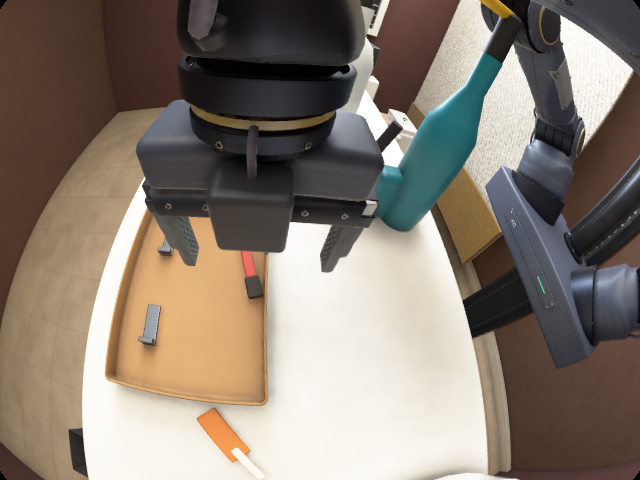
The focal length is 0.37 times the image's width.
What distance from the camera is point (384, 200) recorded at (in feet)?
1.108

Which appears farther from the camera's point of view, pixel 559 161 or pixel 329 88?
pixel 559 161

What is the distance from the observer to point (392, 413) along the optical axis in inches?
8.46

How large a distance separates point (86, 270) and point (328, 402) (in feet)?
5.138

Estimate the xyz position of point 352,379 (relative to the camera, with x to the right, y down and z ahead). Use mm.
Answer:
(36, 156, 233)

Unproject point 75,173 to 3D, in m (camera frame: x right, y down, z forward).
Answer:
(-2.162, -0.588, 1.241)

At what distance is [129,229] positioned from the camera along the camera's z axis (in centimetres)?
26.8

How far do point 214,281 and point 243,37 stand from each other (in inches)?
10.29

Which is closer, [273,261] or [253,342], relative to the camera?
[253,342]

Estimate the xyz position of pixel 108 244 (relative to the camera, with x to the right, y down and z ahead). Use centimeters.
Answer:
(-129.3, 2.8, 104.9)

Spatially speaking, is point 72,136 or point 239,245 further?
point 72,136

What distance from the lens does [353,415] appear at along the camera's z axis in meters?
0.209

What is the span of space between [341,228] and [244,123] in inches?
4.05

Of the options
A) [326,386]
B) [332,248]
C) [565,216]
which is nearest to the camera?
[332,248]

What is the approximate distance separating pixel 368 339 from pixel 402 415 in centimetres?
10.7

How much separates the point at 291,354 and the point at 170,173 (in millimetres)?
217

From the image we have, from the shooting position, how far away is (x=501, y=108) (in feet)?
3.086

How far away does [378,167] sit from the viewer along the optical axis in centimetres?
9.6

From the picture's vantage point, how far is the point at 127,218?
276mm

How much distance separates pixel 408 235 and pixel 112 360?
44.6 centimetres

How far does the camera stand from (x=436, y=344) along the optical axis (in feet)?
0.900

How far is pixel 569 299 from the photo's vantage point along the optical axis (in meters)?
0.235

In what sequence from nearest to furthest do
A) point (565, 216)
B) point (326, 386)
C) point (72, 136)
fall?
point (326, 386), point (565, 216), point (72, 136)
